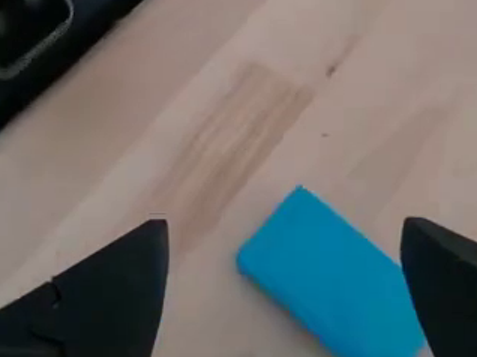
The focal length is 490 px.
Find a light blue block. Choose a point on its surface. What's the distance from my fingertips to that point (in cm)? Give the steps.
Where the fingertips would meet: at (292, 240), depth ≈ 10.9 cm
Light blue block: at (309, 258), depth ≈ 16.0 cm
Forward = object depth − fingertip depth = 16.0 − 10.9 = 5.1 cm
Right of the fingertips ≈ 1.0 cm
Down from the fingertips ≈ 1.5 cm
Distance = √(forward² + right² + down²) = √(5.1² + 1.0² + 1.5²) = 5.4 cm
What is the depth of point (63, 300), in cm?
6.8
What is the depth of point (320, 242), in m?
0.162
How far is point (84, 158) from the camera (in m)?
0.195
